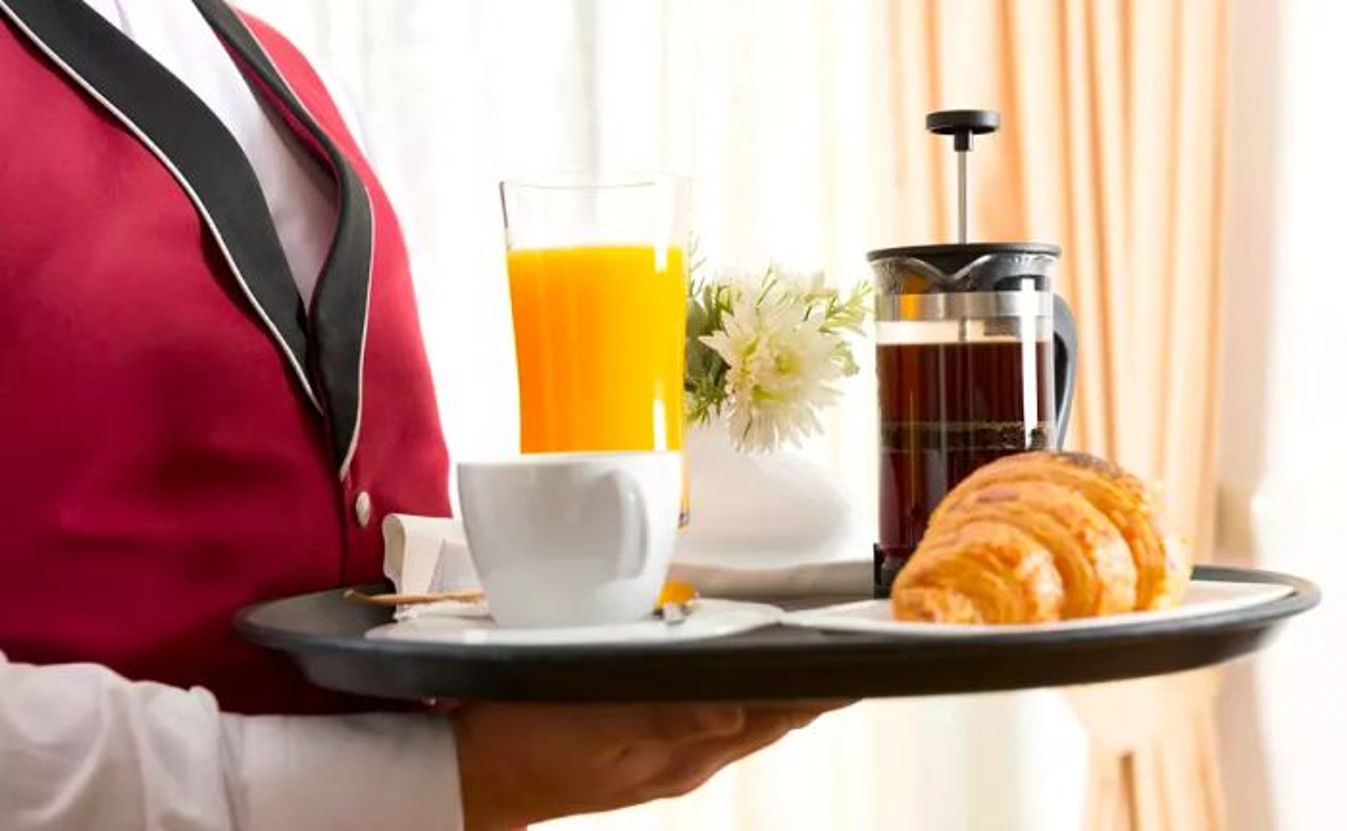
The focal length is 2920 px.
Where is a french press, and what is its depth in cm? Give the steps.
Position in the image: (961, 360)
Opposite edges: (884, 595), (999, 118)
Size in the image = √((999 - 884)² + (595 - 118)²) = 491 px
Real size ≈ 20.4 cm
Depth = focal length × real size / size in the image = 2920 × 20.4 / 491 = 121.3 cm
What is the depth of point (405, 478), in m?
1.286
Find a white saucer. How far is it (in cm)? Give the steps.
Position in the image: (886, 624)
Opposite edges: (786, 624), (1290, 593)
Size in the image = √((1290 - 786)² + (624 - 593)²) = 505 px
Real size ≈ 18.9 cm
Depth = focal length × real size / size in the image = 2920 × 18.9 / 505 = 109.3 cm
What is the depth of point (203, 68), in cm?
130.7
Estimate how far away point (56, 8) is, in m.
1.196
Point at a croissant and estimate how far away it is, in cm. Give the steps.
Position in the image: (1040, 545)
Opposite edges: (901, 572), (1174, 545)
Size in the image = √((1174 - 901)² + (572 - 545)²) = 274 px
Real size ≈ 10.0 cm
Depth = focal length × real size / size in the image = 2920 × 10.0 / 274 = 106.6 cm
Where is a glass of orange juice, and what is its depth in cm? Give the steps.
Position in the image: (599, 310)
Opposite edges: (593, 177), (603, 449)
Size in the image = √((603 - 593)² + (449 - 177)²) = 272 px
Real size ≈ 11.9 cm
Depth = focal length × real size / size in the image = 2920 × 11.9 / 272 = 127.8 cm
